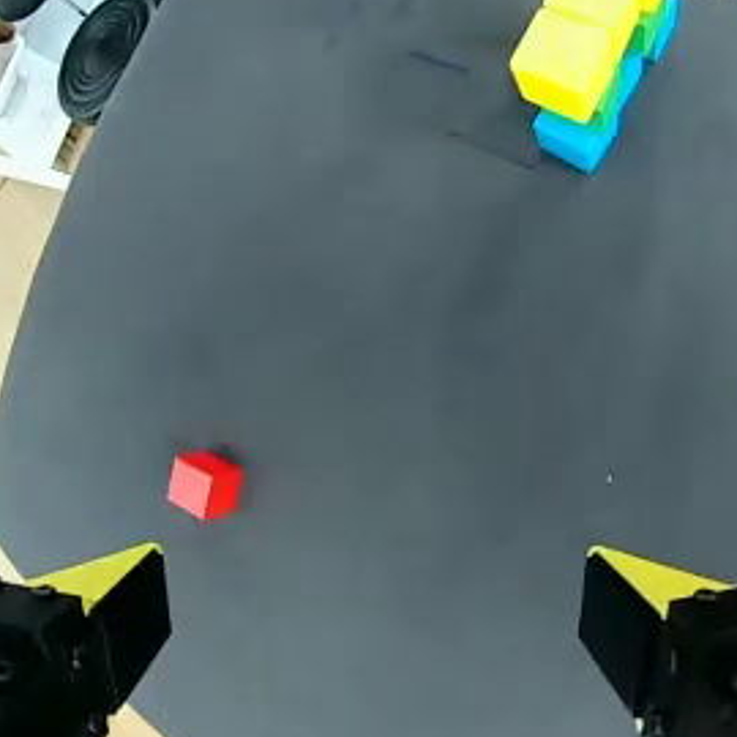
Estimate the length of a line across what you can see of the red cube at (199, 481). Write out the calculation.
Real span ≈ 4.1 cm
Edge pixels: (174, 469), (235, 500)
Span in the image = sqrt((235 - 174)^2 + (500 - 469)^2) = 68 px
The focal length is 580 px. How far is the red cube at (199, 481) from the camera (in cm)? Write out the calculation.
Distance = focal length * real span / span in the image = 580 * 4.1 / 68 = 35.0 cm
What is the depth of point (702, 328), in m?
0.24
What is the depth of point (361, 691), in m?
0.30
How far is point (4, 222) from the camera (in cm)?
167.9
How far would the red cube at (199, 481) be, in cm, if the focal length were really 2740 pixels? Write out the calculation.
Distance = focal length * real span / span in the image = 2740 * 4.1 / 68 = 165.2 cm
